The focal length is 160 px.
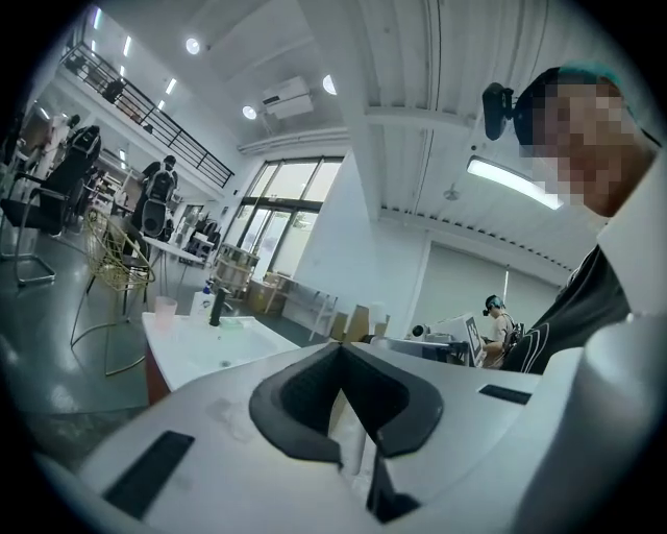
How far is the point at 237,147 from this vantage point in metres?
4.74

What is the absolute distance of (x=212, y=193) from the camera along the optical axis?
4.52 m

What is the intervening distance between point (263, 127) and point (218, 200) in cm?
308.2

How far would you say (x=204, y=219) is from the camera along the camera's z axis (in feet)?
13.32

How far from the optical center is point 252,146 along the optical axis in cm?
463.0

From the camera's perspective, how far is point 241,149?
15.975 ft

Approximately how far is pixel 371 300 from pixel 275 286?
66.99 inches

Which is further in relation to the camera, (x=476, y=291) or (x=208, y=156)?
(x=208, y=156)

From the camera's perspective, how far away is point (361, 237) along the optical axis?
303.0 cm

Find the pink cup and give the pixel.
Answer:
(166, 308)

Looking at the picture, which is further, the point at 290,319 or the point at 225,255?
the point at 290,319

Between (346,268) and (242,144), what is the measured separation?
6.46 metres

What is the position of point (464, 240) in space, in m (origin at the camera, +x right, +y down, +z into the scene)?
(2.349, -0.478, 2.418)

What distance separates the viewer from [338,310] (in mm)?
2807

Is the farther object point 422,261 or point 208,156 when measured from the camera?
point 208,156

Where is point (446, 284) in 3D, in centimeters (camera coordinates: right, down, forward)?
(197.7, 32.2, 249.2)

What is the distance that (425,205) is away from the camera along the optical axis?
2.33 meters

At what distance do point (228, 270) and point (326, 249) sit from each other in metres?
1.85
